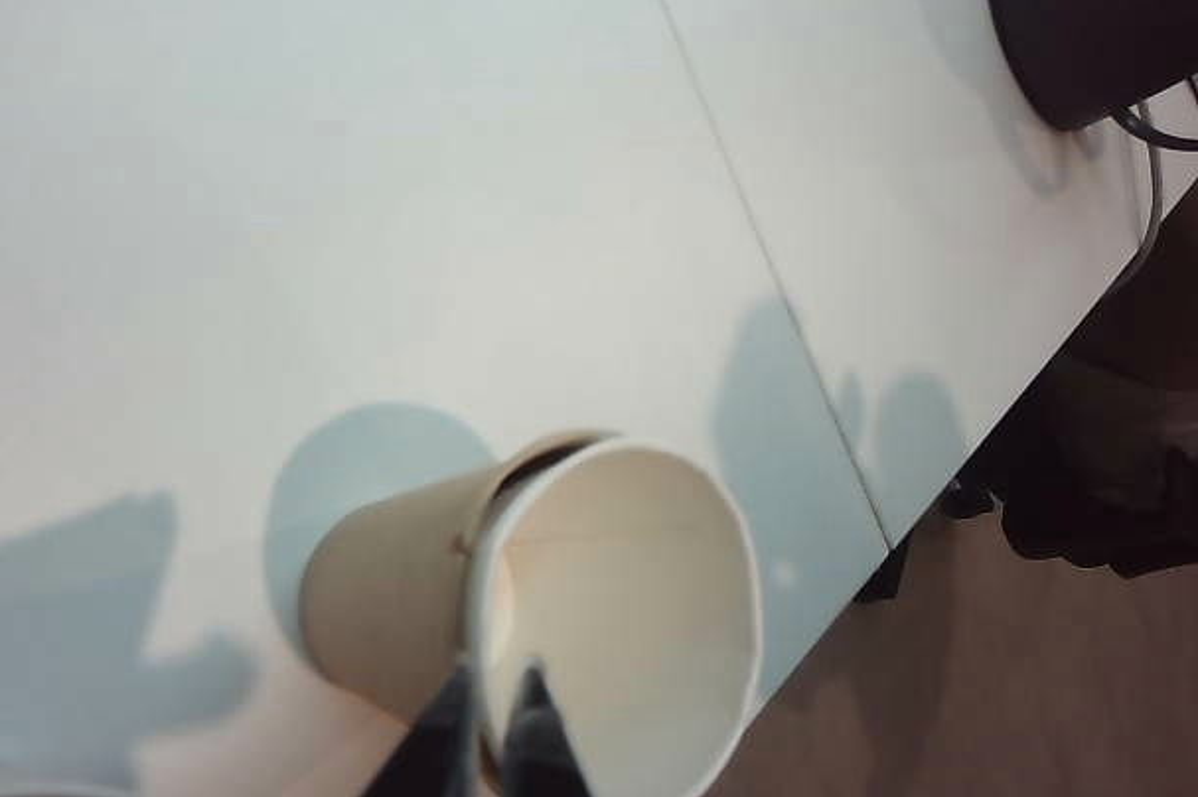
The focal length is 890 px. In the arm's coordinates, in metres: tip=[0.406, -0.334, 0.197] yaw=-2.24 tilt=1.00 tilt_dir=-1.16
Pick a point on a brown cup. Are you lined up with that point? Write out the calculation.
Brown cup: pixel (381, 588)
Going straight down, the gripper lands at: (151, 667)
Error right in the image ≈ 0.033 m
Error up in the image ≈ 0.017 m
Image right, in the arm's axes = (cos(yaw), sin(yaw)) = (cos(-2.24), sin(-2.24)) = (-0.620, -0.784)
Image up, in the arm's axes = (-sin(yaw), cos(yaw)) = (0.784, -0.620)
Move = error right × image right + error up × image up = 0.033 × (-0.620, -0.784) + 0.017 × (0.784, -0.620) = (-0.007, -0.036) m
Goal = tip + move = (0.406, -0.334) + (-0.007, -0.036) = (0.399, -0.370) m
Distance to move = √((-0.007)² + (-0.036)²) = 0.037 m
Lined up (within 0.02 m)? 0.037 ≥ 0.02, so no
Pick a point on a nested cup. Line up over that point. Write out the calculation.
Nested cup: pixel (616, 640)
Going straight down, the gripper lands at: (151, 667)
Error right in the image ≈ 0.088 m
Error up in the image ≈ 0.008 m
Image right, in the arm's axes = (cos(yaw), sin(yaw)) = (cos(-2.24), sin(-2.24)) = (-0.620, -0.784)
Image up, in the arm's axes = (-sin(yaw), cos(yaw)) = (0.784, -0.620)
Move = error right × image right + error up × image up = 0.088 × (-0.620, -0.784) + 0.008 × (0.784, -0.620) = (-0.048, -0.074) m
Goal = tip + move = (0.406, -0.334) + (-0.048, -0.074) = (0.358, -0.408) m
Distance to move = √((-0.048)² + (-0.074)²) = 0.088 m
Lined up before the move (within 0.02 m)? 0.088 ≥ 0.02, so no
